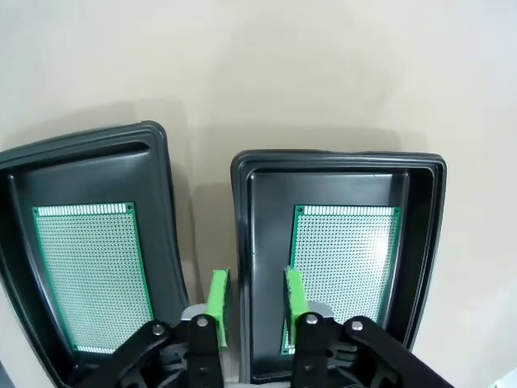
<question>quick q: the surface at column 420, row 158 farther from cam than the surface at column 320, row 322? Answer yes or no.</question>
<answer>Yes.</answer>
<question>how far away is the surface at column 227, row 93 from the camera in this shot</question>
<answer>~17.0 cm.</answer>
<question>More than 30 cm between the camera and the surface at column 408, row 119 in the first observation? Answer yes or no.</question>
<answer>No.</answer>
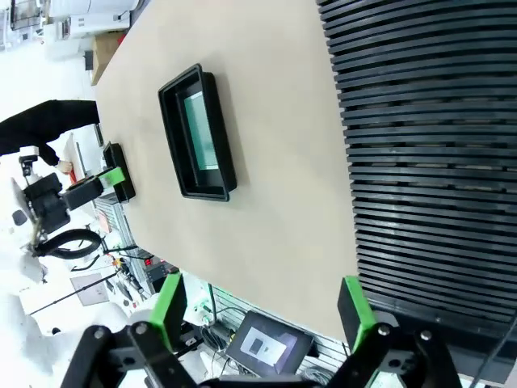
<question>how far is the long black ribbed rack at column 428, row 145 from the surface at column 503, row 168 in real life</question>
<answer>~6.1 cm.</answer>
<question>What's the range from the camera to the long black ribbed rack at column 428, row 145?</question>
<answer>~18.7 cm.</answer>
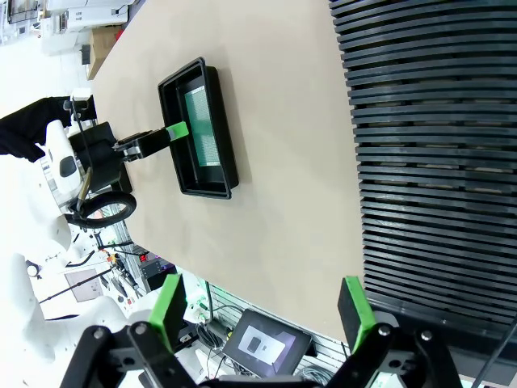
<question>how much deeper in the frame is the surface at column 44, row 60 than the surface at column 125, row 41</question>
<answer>~188.2 cm.</answer>
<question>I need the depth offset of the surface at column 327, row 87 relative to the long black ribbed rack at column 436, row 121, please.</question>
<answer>~8.0 cm.</answer>
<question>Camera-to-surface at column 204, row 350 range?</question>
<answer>~118.4 cm.</answer>
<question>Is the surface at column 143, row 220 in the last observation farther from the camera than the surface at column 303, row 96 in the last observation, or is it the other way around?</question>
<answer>The surface at column 143, row 220 in the last observation.</answer>
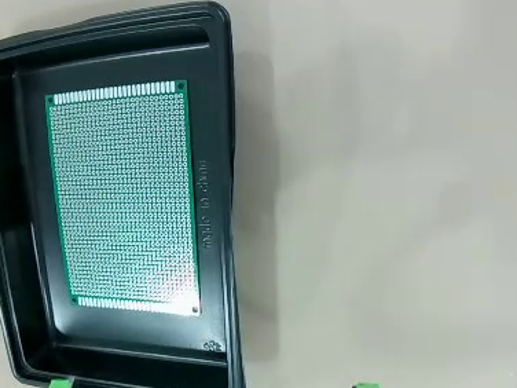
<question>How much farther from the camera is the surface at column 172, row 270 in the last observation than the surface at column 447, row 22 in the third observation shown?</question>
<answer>11.0 cm.</answer>
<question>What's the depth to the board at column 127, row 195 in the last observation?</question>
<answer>~24.5 cm.</answer>
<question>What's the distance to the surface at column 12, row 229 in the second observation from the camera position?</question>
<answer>~32.5 cm.</answer>
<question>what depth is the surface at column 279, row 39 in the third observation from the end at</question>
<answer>~27.3 cm.</answer>
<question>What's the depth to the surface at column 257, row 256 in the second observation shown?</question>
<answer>~43.4 cm.</answer>
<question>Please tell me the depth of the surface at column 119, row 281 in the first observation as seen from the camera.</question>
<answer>~17.8 cm.</answer>
